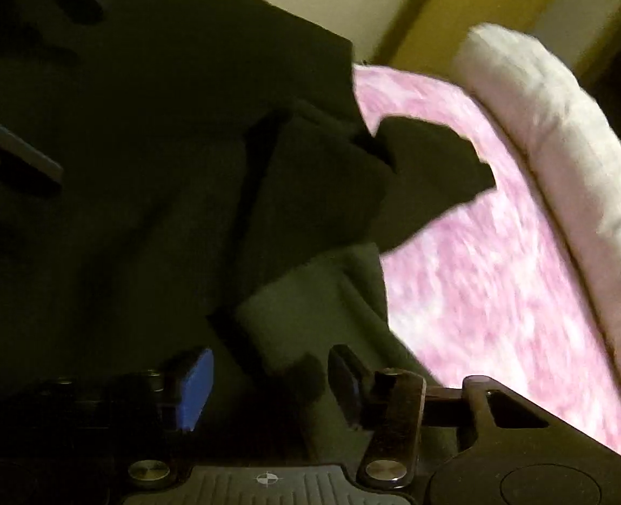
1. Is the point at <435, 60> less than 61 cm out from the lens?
No.
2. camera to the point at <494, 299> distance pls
About 29.2 cm.
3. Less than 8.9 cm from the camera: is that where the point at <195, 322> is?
No.
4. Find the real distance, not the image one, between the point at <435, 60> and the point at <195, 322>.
About 122.9 cm.
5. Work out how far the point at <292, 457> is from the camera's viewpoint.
About 13.5 cm.
